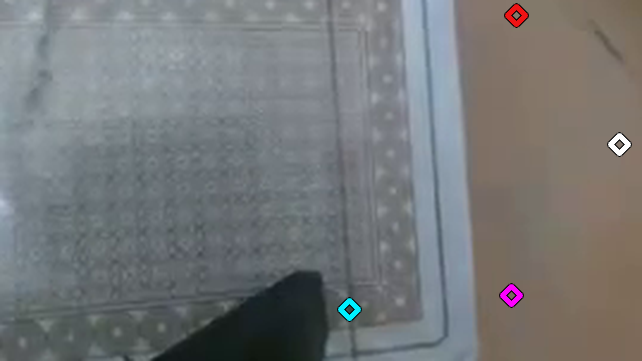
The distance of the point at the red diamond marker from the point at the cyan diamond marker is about 5.3 cm.
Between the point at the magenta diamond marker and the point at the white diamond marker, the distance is 3.1 cm.
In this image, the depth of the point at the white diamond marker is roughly 12.4 cm.
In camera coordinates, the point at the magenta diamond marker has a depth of 12.2 cm.
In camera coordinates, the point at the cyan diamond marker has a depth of 11.7 cm.
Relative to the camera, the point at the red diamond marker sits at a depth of 12.0 cm.
